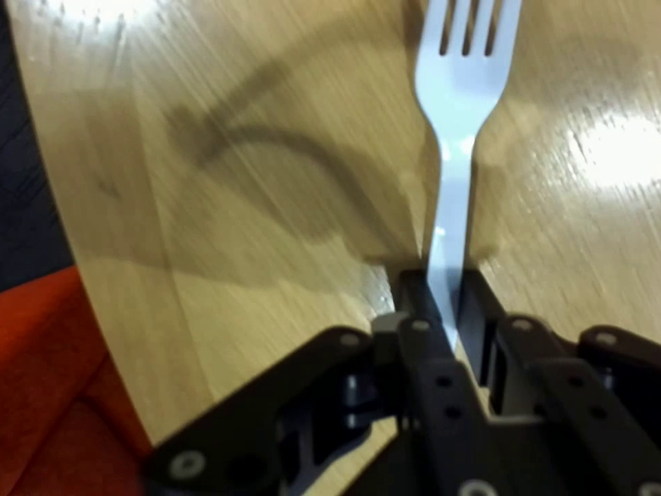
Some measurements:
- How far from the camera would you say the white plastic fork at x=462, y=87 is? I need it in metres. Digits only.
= 0.140
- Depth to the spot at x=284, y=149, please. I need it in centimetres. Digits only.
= 15.3
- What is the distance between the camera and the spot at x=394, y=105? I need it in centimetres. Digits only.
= 14.7
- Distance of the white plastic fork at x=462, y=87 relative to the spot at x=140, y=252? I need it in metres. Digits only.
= 0.113
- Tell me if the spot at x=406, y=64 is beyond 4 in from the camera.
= yes
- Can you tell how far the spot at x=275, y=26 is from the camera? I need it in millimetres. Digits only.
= 138
